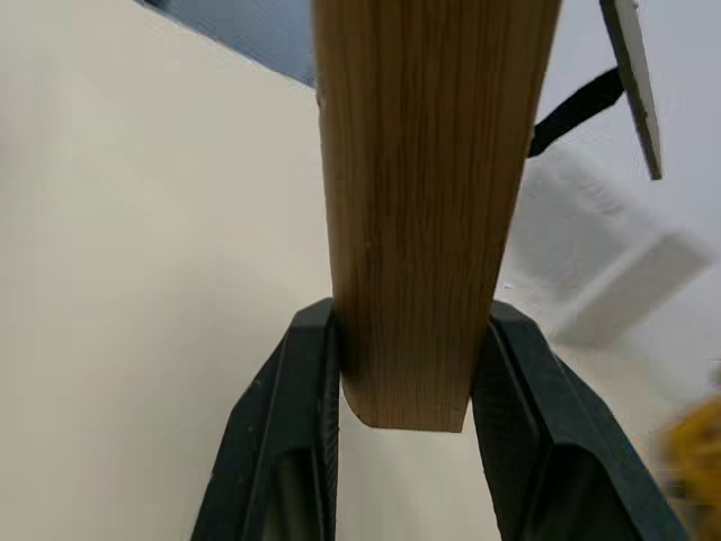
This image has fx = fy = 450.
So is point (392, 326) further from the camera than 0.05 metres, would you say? yes
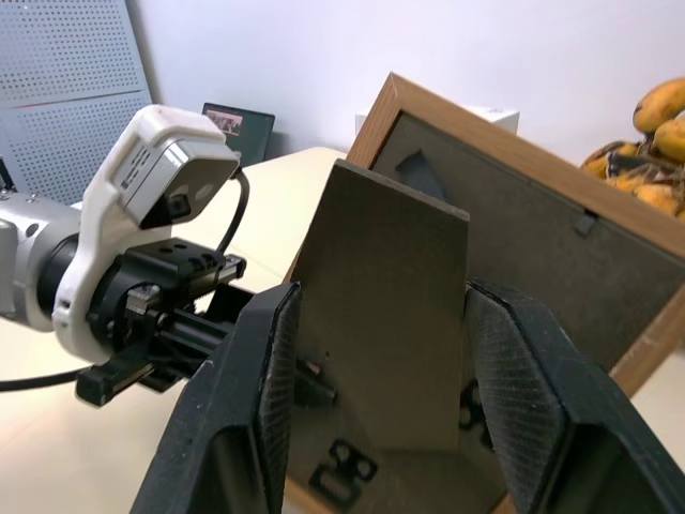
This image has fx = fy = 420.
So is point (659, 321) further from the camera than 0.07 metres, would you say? yes
